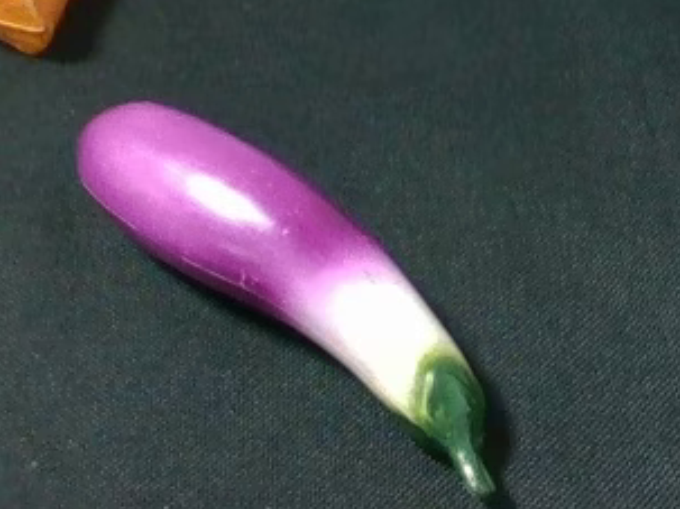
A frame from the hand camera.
Am I right that point (46, 32) is closer to the camera than the eggplant near (274, 245), or not? Format: JSON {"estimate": false}
Depth of point (360, 234) from the viewer in mm? Format: JSON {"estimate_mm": 444}
please estimate depth for point (227, 445)
Answer in mm. Format: JSON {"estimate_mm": 438}
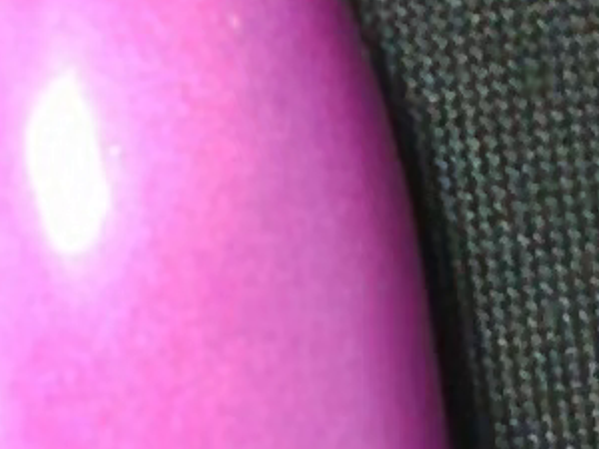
Am I right that the eggplant near (154, 338) is closer to the camera than point (440, 278), or not? Format: JSON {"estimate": true}
Depth of point (130, 418) from the viewer in mm? Format: JSON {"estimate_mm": 85}
please estimate depth for point (92, 110)
Answer in mm. Format: JSON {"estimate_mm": 85}
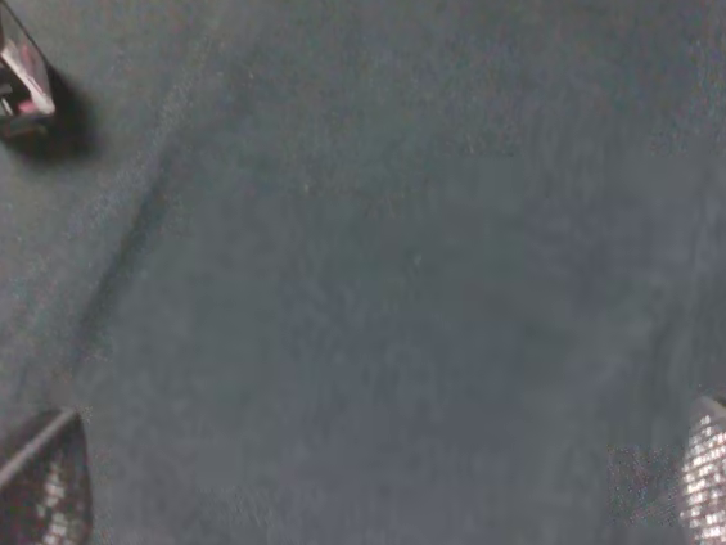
Depth of point (631, 314) from the viewer in mm? Format: JSON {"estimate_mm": 419}
please estimate depth for point (117, 368)
Answer in mm. Format: JSON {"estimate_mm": 409}
